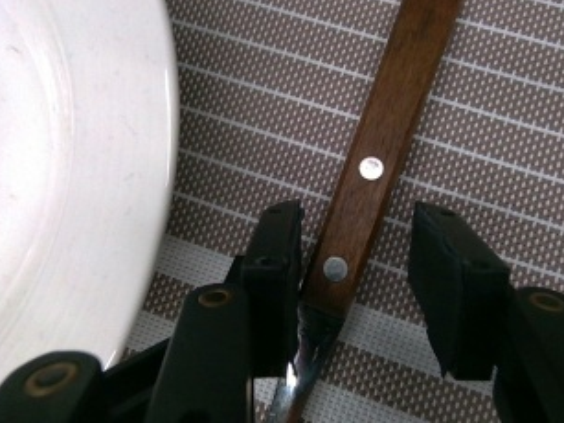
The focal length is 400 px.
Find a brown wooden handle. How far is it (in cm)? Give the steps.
Position in the image: (430, 6)
Edges: (355, 133), (407, 152)
Size in the image = √((407 - 355)² + (152 - 133)²) = 55 px
True size ≈ 1.3 cm
Depth = focal length · true size / size in the image = 400 · 1.3 / 55 = 9.5 cm
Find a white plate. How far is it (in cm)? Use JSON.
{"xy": [54, 76], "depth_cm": 11.3}
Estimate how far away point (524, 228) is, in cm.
11.2
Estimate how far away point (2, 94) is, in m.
0.121
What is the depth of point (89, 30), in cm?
9.7
